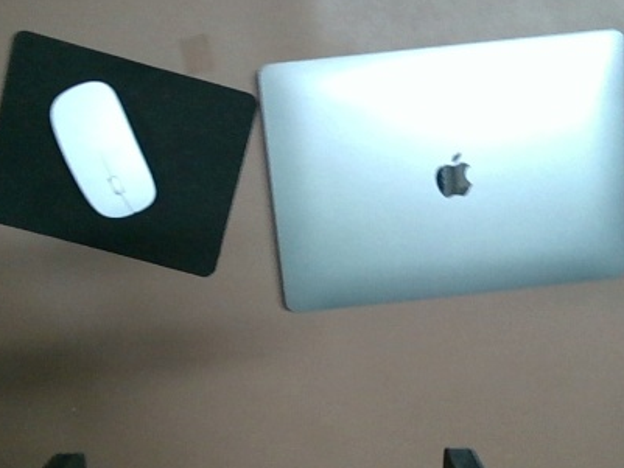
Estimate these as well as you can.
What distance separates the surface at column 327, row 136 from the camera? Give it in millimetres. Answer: approximately 502 mm
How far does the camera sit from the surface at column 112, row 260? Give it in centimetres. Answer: approximately 52.1 cm
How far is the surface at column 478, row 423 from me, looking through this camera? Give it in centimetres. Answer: approximately 55.9 cm
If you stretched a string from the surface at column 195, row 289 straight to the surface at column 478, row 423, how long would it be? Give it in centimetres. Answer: approximately 28.9 cm
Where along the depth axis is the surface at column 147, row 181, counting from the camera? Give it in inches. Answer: approximately 19.5 in
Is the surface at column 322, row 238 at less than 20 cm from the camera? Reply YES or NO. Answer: NO
